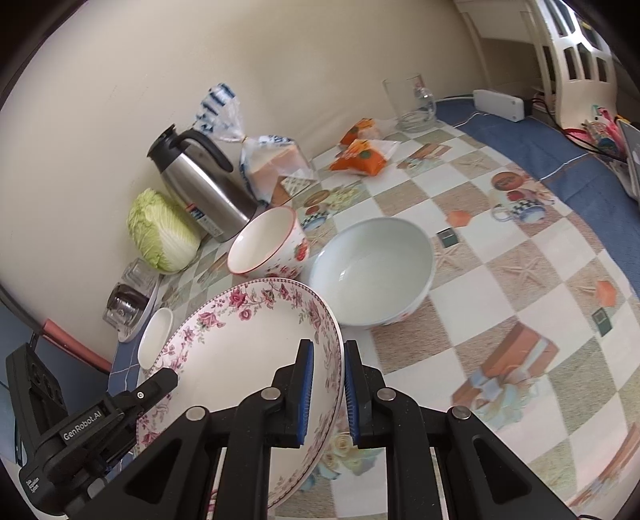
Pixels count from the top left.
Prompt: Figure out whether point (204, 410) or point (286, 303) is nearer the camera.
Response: Point (204, 410)

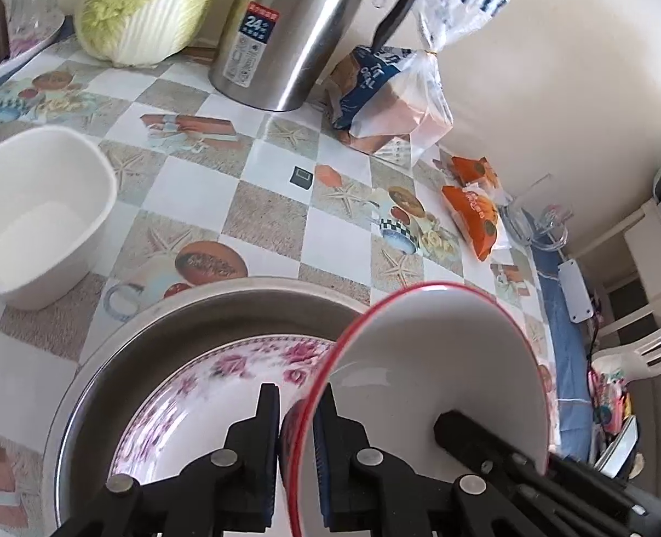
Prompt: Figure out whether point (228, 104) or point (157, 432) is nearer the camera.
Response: Point (157, 432)

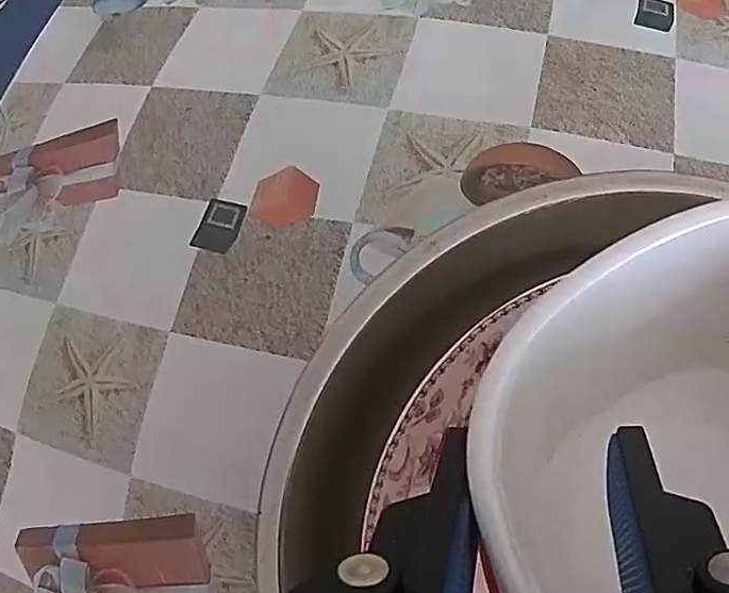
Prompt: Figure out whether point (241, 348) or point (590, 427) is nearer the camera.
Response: Point (590, 427)

